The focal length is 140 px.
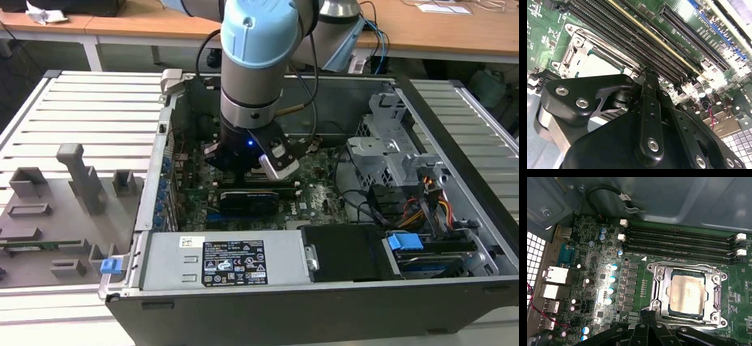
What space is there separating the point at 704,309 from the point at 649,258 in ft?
0.293

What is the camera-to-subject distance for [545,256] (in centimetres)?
14.9

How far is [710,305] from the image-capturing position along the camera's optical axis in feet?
0.534

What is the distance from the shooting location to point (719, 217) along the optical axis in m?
0.165

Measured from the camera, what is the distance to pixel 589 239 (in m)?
0.188

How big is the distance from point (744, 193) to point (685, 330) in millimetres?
130

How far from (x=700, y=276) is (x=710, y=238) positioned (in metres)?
0.054

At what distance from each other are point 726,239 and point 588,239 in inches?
7.28

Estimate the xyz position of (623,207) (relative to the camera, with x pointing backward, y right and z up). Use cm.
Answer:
(-17.1, -1.9, 6.8)

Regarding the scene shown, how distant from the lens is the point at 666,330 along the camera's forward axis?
0.342 ft

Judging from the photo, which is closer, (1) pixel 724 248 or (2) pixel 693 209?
(2) pixel 693 209

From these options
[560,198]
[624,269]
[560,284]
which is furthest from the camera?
[624,269]

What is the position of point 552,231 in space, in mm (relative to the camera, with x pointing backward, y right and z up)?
(-157, -98, 36)

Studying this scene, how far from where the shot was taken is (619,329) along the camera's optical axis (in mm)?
105

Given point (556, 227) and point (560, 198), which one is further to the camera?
point (556, 227)

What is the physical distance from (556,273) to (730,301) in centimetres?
20.7

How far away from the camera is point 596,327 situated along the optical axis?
0.542 feet

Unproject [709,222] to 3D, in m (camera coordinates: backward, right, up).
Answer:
(-0.179, 0.092, 0.052)

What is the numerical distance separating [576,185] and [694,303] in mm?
180

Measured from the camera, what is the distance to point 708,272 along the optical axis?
6.80 inches

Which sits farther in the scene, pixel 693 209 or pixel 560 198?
pixel 693 209

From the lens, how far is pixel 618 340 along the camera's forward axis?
0.100m

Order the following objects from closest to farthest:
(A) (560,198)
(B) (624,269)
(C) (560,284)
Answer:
(A) (560,198) → (C) (560,284) → (B) (624,269)
